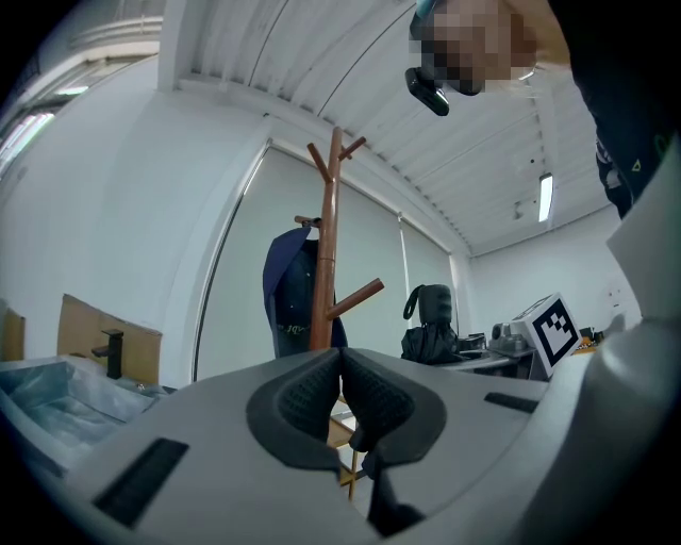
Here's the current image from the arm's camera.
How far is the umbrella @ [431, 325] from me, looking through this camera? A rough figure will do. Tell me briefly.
It's 0.17 meters away.

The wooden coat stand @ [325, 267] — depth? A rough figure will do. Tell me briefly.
0.27 meters, roughly.

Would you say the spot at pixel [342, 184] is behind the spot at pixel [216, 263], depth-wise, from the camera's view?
yep

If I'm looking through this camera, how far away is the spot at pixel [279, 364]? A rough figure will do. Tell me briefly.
I'd estimate 0.08 meters.

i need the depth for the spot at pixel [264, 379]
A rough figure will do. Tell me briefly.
The spot at pixel [264, 379] sits about 0.06 meters away.

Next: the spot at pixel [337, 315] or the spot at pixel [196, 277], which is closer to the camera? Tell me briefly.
That's the spot at pixel [337, 315].

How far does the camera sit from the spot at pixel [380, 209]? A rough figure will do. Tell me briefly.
It's about 1.98 meters away.

